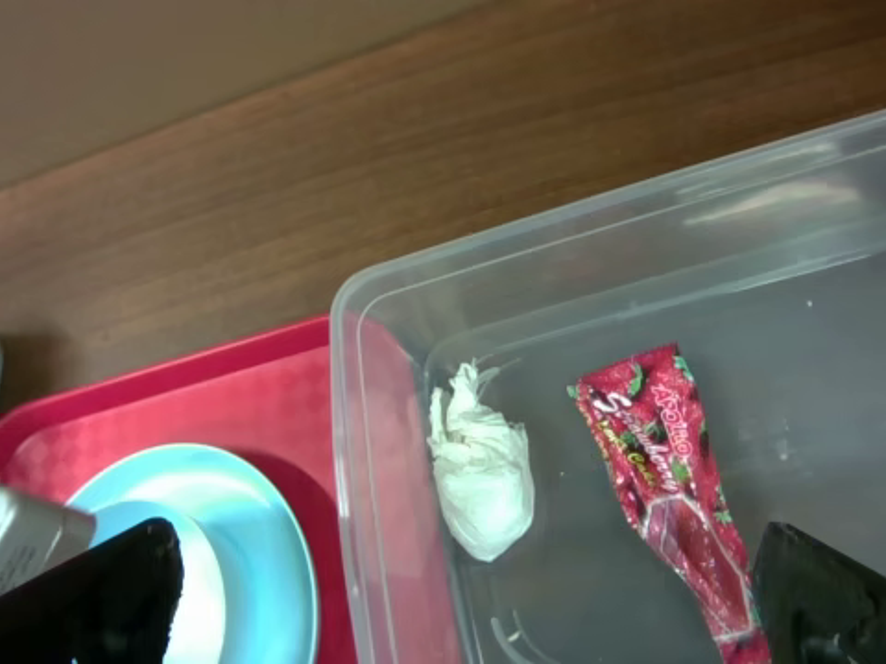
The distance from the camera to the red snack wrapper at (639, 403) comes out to 0.281 meters.
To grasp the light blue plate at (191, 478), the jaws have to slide left.
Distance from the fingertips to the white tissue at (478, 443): 0.180 meters.
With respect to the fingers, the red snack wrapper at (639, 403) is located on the right.
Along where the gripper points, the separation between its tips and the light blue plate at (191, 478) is 0.197 meters.
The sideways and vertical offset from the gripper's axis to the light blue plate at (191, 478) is 0.156 meters to the left and 0.144 meters down.
